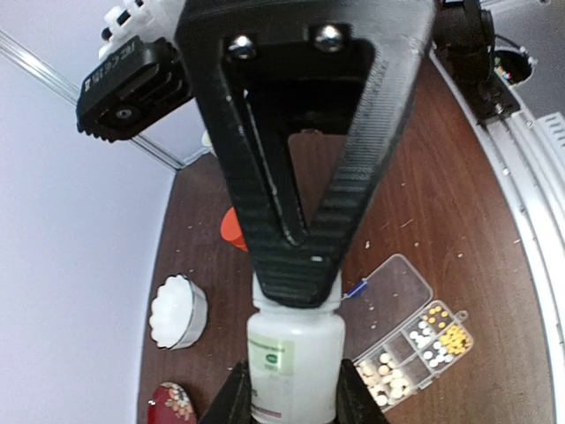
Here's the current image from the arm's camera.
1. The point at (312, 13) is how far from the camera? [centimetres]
5.6cm.
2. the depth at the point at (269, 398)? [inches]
2.8in.
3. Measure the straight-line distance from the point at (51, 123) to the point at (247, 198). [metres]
0.770m.
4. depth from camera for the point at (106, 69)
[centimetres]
9.5cm.
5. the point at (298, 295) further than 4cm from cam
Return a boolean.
True
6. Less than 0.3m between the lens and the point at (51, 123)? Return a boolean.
False
